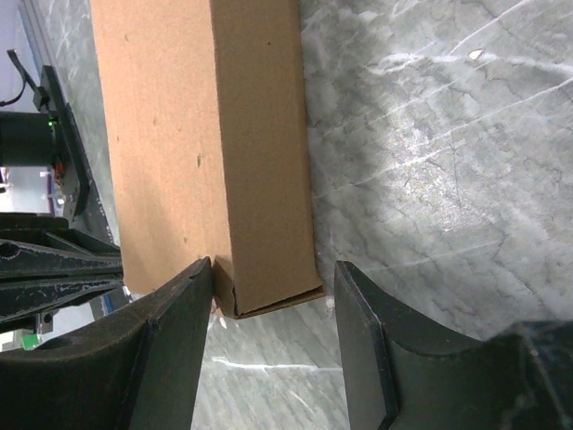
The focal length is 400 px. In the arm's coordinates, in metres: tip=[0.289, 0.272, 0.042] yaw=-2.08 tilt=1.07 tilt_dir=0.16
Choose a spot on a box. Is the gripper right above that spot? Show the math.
Box: at (201, 62)
Where the gripper would land: (275, 268)
Error right in the picture ≈ -0.016 m
Error up in the picture ≈ 0.074 m
Picture right, in the arm's axes = (cos(yaw), sin(yaw)) = (cos(-2.08), sin(-2.08)) = (-0.487, -0.873)
Picture up, in the arm's axes = (-sin(yaw), cos(yaw)) = (0.873, -0.487)
Move = error right × picture right + error up × picture up = -0.016 × (-0.487, -0.873) + 0.074 × (0.873, -0.487) = (0.072, -0.022) m
New position = tip + move = (0.289, 0.272) + (0.072, -0.022) = (0.361, 0.250) m
Length of the move = √(0.072² + (-0.022)²) = 0.075 m
Lined up (within 0.02 m)? 0.075 ≥ 0.02, so no
